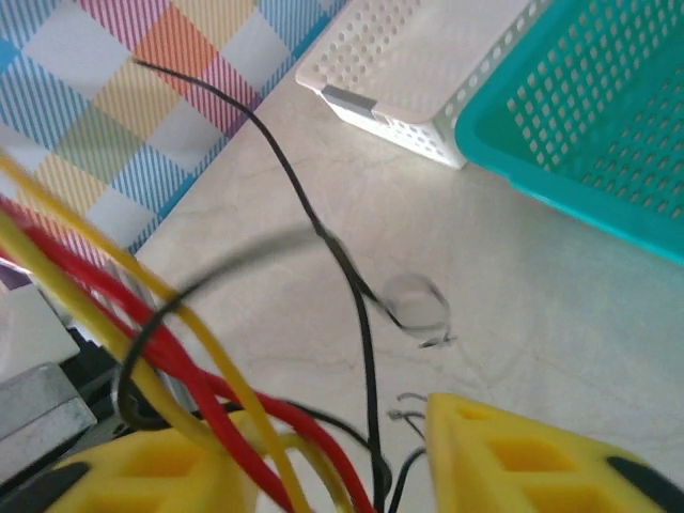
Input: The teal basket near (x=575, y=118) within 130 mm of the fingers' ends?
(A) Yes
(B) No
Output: B
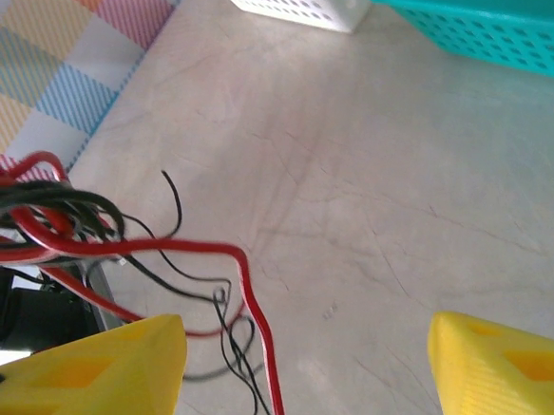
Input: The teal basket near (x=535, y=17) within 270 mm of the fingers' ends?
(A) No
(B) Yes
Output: B
